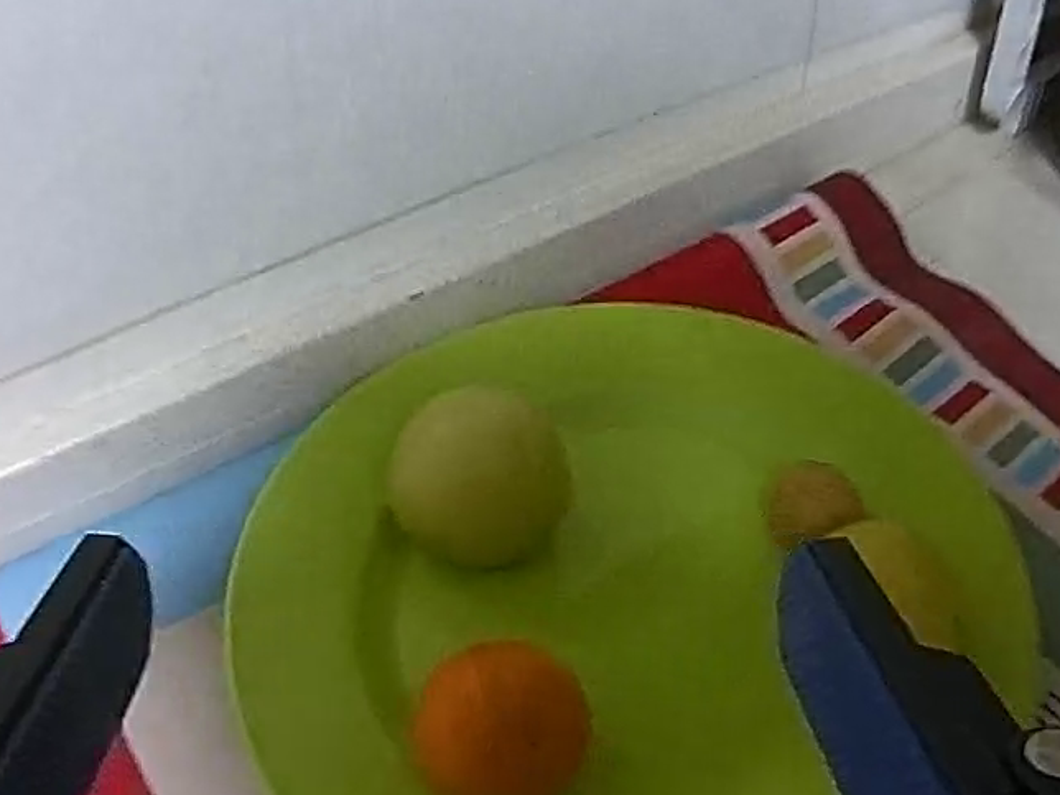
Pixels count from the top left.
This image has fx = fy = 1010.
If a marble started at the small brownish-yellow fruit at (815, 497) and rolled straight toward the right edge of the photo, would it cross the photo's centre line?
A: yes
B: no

B

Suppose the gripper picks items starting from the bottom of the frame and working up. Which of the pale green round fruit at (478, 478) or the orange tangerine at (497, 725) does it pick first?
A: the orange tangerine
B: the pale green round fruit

A

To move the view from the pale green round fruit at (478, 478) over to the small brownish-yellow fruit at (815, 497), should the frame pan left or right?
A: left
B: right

B

